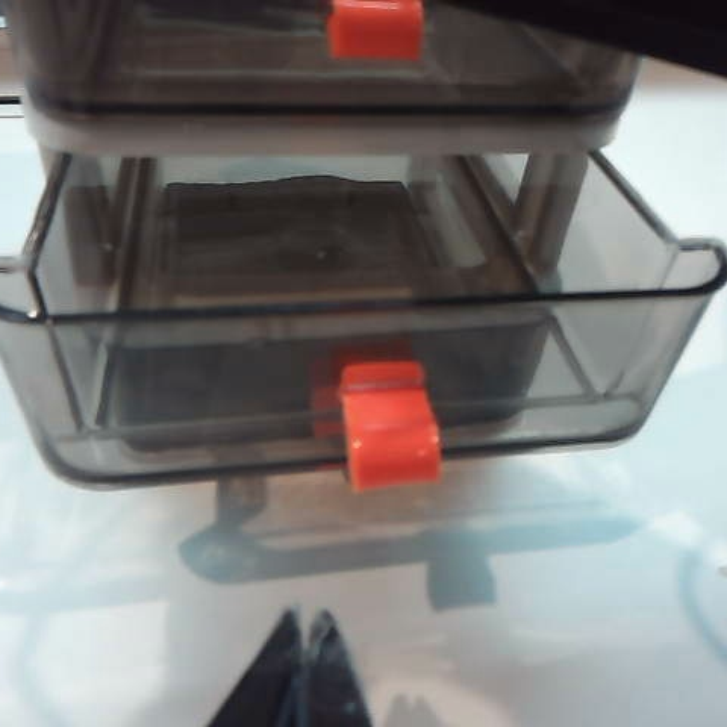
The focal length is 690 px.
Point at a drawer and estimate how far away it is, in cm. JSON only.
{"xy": [333, 137], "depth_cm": 14.2}
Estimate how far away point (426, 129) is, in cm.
14.4
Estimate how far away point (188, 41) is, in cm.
12.9
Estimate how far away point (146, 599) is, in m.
0.180
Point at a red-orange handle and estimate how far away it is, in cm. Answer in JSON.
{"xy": [386, 432], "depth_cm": 11.8}
